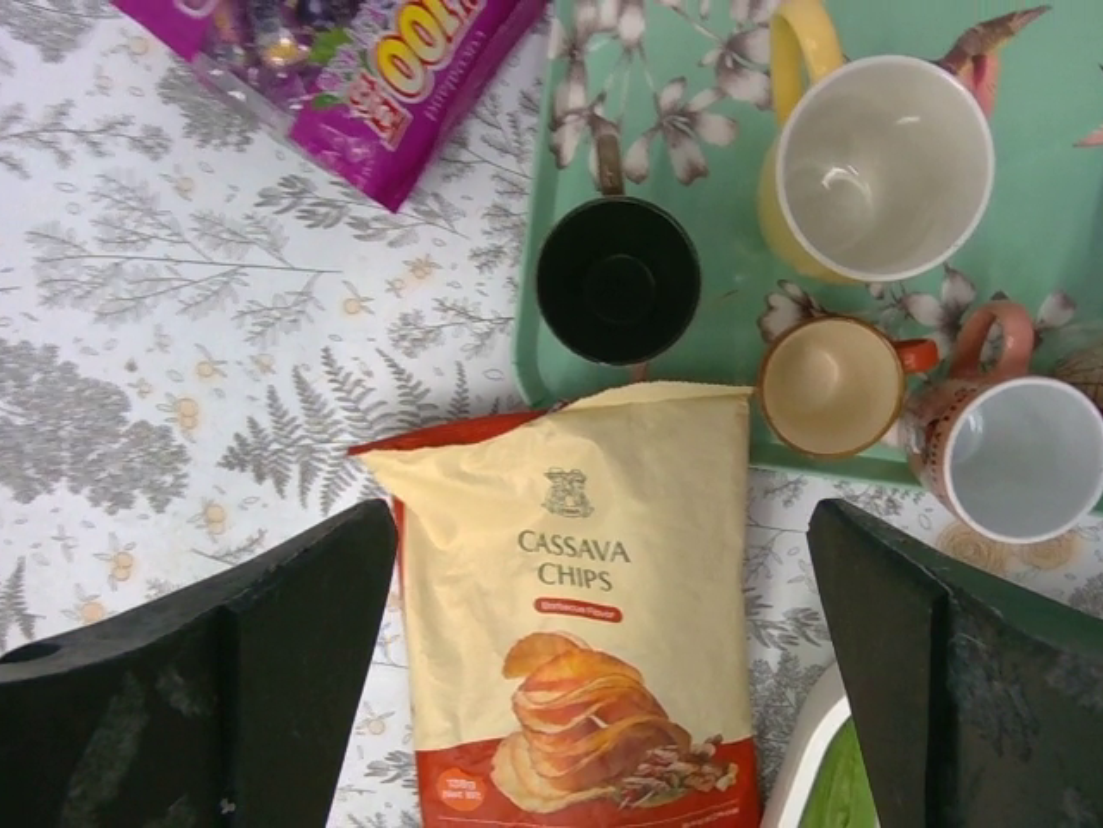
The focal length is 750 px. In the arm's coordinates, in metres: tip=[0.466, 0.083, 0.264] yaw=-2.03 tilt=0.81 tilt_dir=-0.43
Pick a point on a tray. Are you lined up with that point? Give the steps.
Tray: at (655, 69)
Where the gripper would land if lowered straight down: (621, 432)
Error right in the picture ≈ 0.017 m
Error up in the picture ≈ 0.179 m
Picture right, in the arm's axes = (cos(yaw), sin(yaw)) = (cos(-2.03), sin(-2.03)) = (-0.443, -0.896)
Picture up, in the arm's axes = (-sin(yaw), cos(yaw)) = (0.896, -0.443)
Move = error right × picture right + error up × picture up = 0.017 × (-0.443, -0.896) + 0.179 × (0.896, -0.443) = (0.153, -0.095) m
Goal = tip + move = (0.466, 0.083) + (0.153, -0.095) = (0.619, -0.012) m
Length of the move = √(0.153² + (-0.095)²) = 0.180 m
Lined up (within 0.02 m)? 0.180 ≥ 0.02, so no
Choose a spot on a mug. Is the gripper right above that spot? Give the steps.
Mug: at (874, 190)
Where the gripper would land if lowered straight down: (621, 432)
Error right in the picture ≈ 0.123 m
Error up in the picture ≈ 0.117 m
Picture right, in the arm's axes = (cos(yaw), sin(yaw)) = (cos(-2.03), sin(-2.03)) = (-0.443, -0.896)
Picture up, in the arm's axes = (-sin(yaw), cos(yaw)) = (0.896, -0.443)
Move = error right × picture right + error up × picture up = 0.123 × (-0.443, -0.896) + 0.117 × (0.896, -0.443) = (0.050, -0.162) m
Goal = tip + move = (0.466, 0.083) + (0.050, -0.162) = (0.516, -0.079) m
Length of the move = √(0.050² + (-0.162)²) = 0.170 m
Lined up (within 0.02 m)? 0.170 ≥ 0.02, so no
